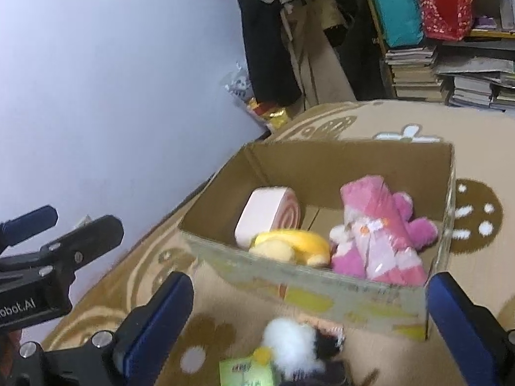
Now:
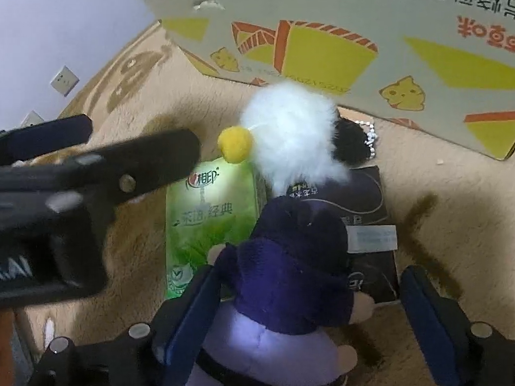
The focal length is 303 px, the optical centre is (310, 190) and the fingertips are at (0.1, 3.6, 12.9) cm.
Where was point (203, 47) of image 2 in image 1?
[233, 277]
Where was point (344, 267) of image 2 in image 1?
out of view
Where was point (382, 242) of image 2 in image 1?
out of view
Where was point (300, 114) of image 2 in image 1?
[295, 340]
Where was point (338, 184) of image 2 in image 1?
[320, 372]
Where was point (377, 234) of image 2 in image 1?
out of view
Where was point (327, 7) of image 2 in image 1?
[305, 284]
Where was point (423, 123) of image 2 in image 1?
[371, 328]
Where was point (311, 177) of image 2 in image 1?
[305, 369]
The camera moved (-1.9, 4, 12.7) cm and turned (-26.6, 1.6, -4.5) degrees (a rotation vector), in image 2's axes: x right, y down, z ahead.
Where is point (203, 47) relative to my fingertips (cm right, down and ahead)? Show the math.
In image 1: (233, 277)
Lens distortion: too large to triangulate
Depth ≈ 19.0 cm
Right of the camera ≈ -7.6 cm
Down from the camera ≈ -10.2 cm
From the fingertips = (right, down, depth) − fingertips = (-7.6, -10.2, 19.0) − (0.1, 3.6, 12.9) = (-7.7, -13.8, 6.1) cm
Would closing now pinch that exact spot? no
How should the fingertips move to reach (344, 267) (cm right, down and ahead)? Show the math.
In image 1: out of view, so can't triangulate
Depth ≈ 11.6 cm
Right of the camera = (x − centre x) × depth / focal length = (344 − 310) × 11.6 / 303 = 1.3 cm
Down from the camera = (y − centre y) × depth / focal length = (267 − 190) × 11.6 / 303 = 2.9 cm
From the fingertips = (right, down, depth) − fingertips = (1.3, 2.9, 11.6) − (0.1, 3.6, 12.9) = (1.2, -0.7, -1.3) cm
Would closing now pinch that exact spot? yes
